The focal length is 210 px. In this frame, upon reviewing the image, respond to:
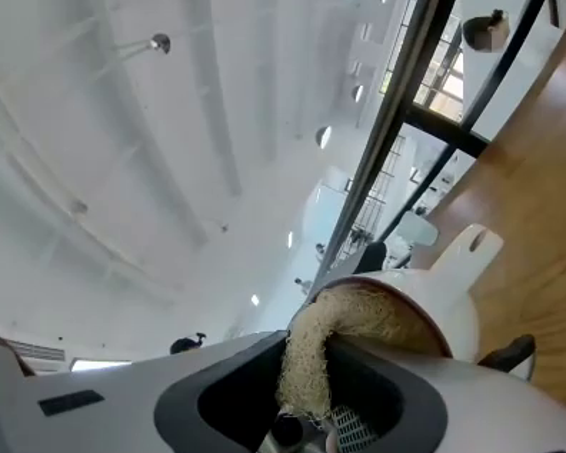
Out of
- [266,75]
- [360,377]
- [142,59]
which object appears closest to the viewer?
[360,377]

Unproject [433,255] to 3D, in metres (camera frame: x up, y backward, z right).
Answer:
(-0.075, -0.476, 0.386)

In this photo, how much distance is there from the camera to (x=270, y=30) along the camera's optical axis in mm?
2929

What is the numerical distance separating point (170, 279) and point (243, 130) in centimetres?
304.2

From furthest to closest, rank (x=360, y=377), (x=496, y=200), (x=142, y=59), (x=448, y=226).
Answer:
(x=142, y=59) → (x=448, y=226) → (x=496, y=200) → (x=360, y=377)

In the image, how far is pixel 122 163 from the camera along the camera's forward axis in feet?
7.82

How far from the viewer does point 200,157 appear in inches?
134.33

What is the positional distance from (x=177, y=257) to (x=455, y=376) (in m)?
4.27

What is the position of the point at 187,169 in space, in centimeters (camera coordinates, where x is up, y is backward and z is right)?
(89.8, -329.7, -151.9)

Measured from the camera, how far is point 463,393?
1.62 inches

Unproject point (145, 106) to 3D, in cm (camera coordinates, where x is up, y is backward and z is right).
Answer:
(144.8, -226.8, -172.0)

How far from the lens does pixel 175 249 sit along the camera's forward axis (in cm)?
368.4

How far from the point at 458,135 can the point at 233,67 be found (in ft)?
11.71

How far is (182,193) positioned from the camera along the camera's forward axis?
3383 millimetres

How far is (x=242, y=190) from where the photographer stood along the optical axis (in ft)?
14.62

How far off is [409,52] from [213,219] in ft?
13.89

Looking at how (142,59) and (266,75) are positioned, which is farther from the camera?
(266,75)

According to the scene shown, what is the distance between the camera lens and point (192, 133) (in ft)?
10.04

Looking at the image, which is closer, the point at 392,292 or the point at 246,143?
the point at 392,292

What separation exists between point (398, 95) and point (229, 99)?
3450 mm

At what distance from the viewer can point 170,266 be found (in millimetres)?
3714

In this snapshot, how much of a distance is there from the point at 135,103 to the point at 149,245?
6.732 ft
